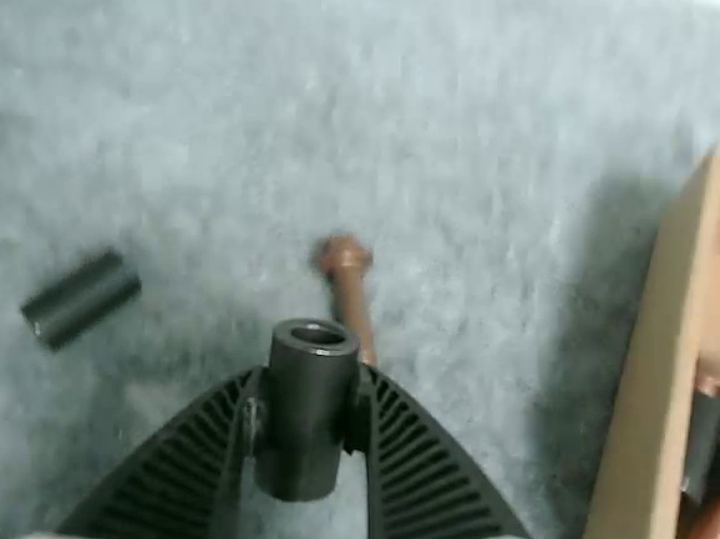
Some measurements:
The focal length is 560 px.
**Question:** Find the dark metal sleeve located at <92, 290> in the image. Is the cardboard box located at <629, 533> to the right or left of it?
**Answer:** right

**Question:** To bring the cardboard box located at <629, 533> over to the dark metal sleeve located at <92, 290>, does the robot need to move it down or up in the image?
**Answer:** up

**Question:** Please say whether the dark metal sleeve located at <92, 290> is narrow enough for gripper fingers that open to 3 cm.
**Answer:** yes

